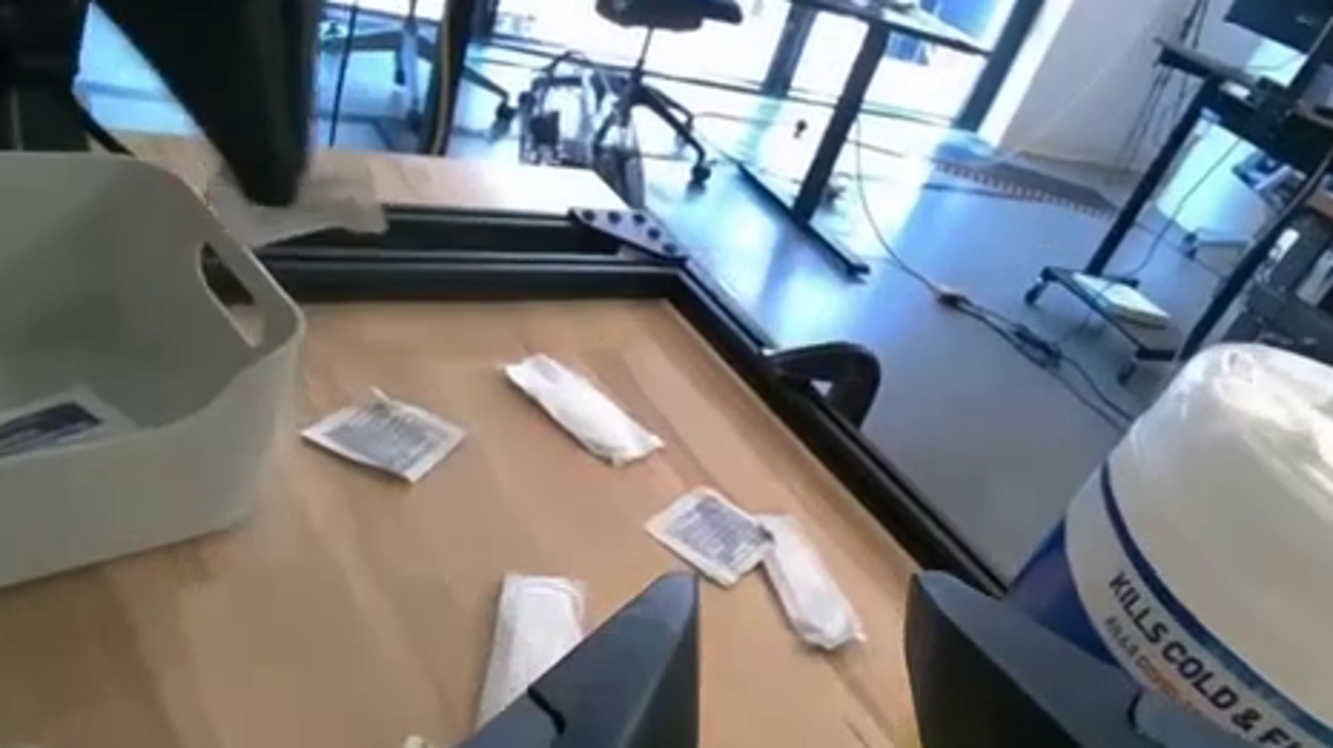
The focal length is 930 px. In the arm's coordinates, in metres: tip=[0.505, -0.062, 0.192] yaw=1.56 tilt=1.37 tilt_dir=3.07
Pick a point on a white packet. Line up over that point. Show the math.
White packet: pixel (574, 402)
Going straight down, the gripper lands: below the image
Offset right in the image: about -0.041 m
Offset up in the image: about 0.333 m
Image right, in the arm's axes = (cos(yaw), sin(yaw)) = (cos(1.56), sin(1.56)) = (0.011, 1.000)
Image up, in the arm's axes = (-sin(yaw), cos(yaw)) = (-1.000, 0.011)
Move = offset right * image right + offset up * image up = -0.041 * (0.011, 1.000) + 0.333 * (-1.000, 0.011) = (-0.333, -0.037) m
Target = tip + move = (0.505, -0.062) + (-0.333, -0.037) = (0.172, -0.099) m
Length of the move = sqrt((-0.333)^2 + (-0.037)^2) = 0.335 m
Lined up already (within 0.02 m)? 0.335 >= 0.02, so no
